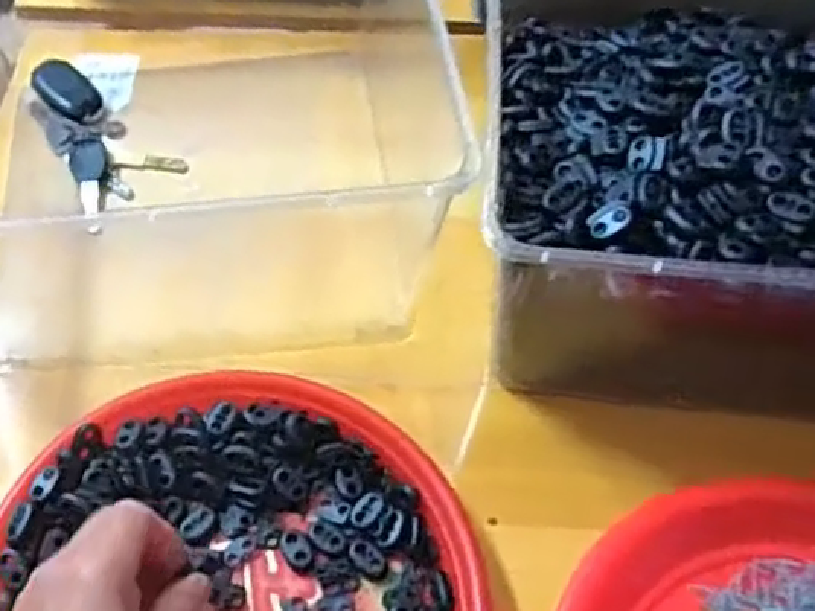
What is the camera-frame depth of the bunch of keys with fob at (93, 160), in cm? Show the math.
Edge pixels: (45, 60), (133, 200)
Real size parallel to the image plane ≈ 11.2 cm
Apparent size = √((133 - 45)² + (200 - 60)²) = 165 px
Focal length ≈ 960 px
Depth = focal length × real size / apparent size = 960 × 11.2 / 165 = 65.2 cm
